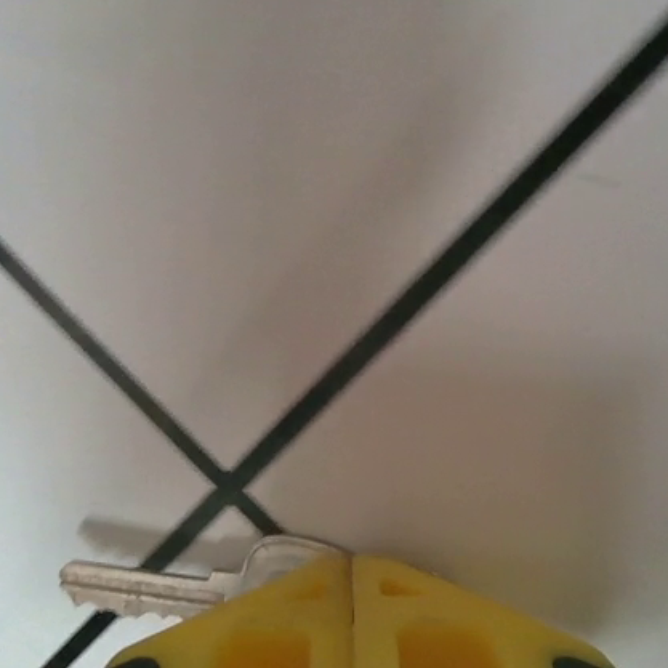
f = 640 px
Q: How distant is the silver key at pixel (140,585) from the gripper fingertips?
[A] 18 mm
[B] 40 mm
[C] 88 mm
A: B
